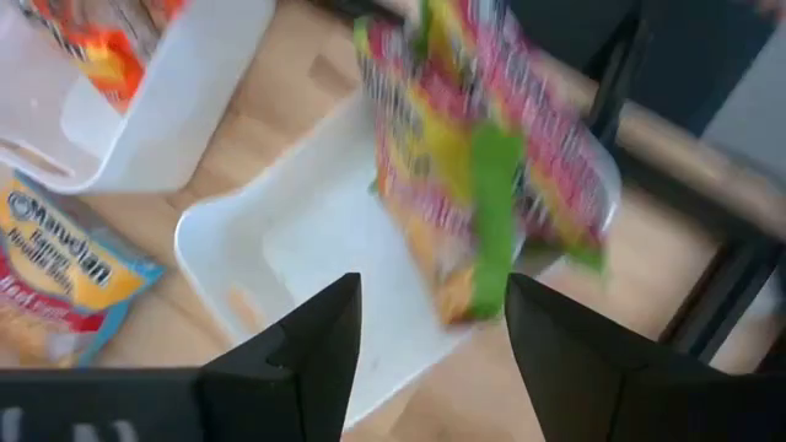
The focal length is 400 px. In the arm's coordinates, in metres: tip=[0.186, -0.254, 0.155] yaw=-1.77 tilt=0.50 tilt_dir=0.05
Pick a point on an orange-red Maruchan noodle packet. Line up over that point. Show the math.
Orange-red Maruchan noodle packet: pixel (75, 274)
Where the gripper would land: (441, 284)
Error right in the picture ≈ -0.247 m
Error up in the picture ≈ 0.002 m
Picture right, in the arm's axes = (cos(yaw), sin(yaw)) = (cos(-1.77), sin(-1.77)) = (-0.198, -0.980)
Picture up, in the arm's axes = (-sin(yaw), cos(yaw)) = (0.980, -0.198)
Move = error right × picture right + error up × picture up = -0.247 × (-0.198, -0.980) + 0.002 × (0.980, -0.198) = (0.051, 0.242) m
Goal = tip + move = (0.186, -0.254) + (0.051, 0.242) = (0.237, -0.012) m
Distance to move = √(0.051² + 0.242²) = 0.247 m
Lined up already (within 0.02 m)? 0.247 ≥ 0.02, so no
